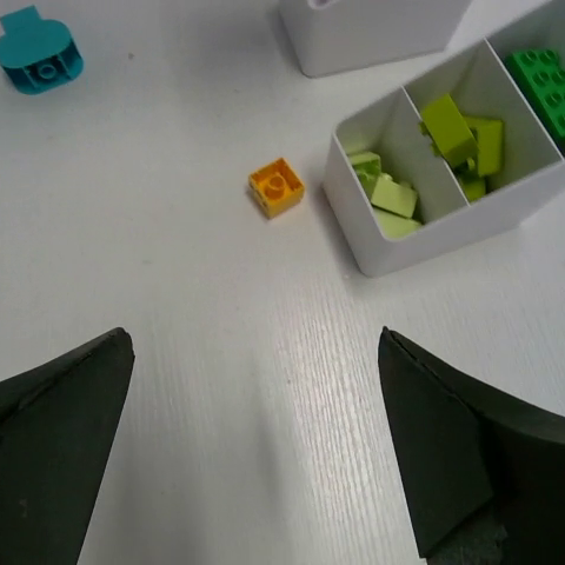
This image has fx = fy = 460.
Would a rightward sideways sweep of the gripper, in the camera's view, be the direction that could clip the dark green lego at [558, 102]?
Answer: yes
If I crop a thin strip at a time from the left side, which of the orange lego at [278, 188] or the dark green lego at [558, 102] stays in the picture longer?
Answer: the dark green lego
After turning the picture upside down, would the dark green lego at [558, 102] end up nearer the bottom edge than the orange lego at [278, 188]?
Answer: yes
